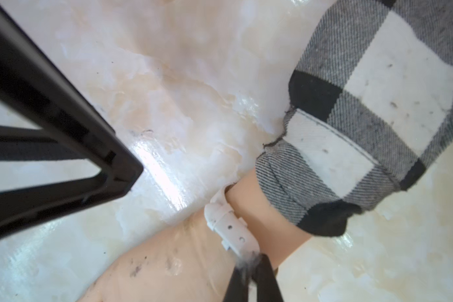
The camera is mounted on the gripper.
What's the lateral misalignment of the watch at (229,226) relative to the jaws (centimetres)? Reply in plain English. The side-to-side move that centers the gripper on the watch at (229,226) is 0.8 centimeters left.
How far to the left or right of where the gripper is pointing is the checked sleeve at (376,106) (centimetres)? Reply in plain English. The left/right gap between the gripper fingers and the checked sleeve at (376,106) measures 5.1 centimeters right.
The watch at (229,226): does the gripper go up or down in its camera picture to point straight at it? Reply in plain English. Aiming the end effector at the watch at (229,226) requires, in the camera image, a move up.
Compute the depth of the watch at (229,226) in camera coordinates. Measure in centimetres. Reply in plain English. The watch at (229,226) is at a depth of 9.9 centimeters.
If we only count the gripper's forward direction, how far is the checked sleeve at (376,106) from the fingertips (centimetres)? Reply in plain English. Moving straight along its axis, the tool tip reaches the level of the checked sleeve at (376,106) after 2.4 centimeters.
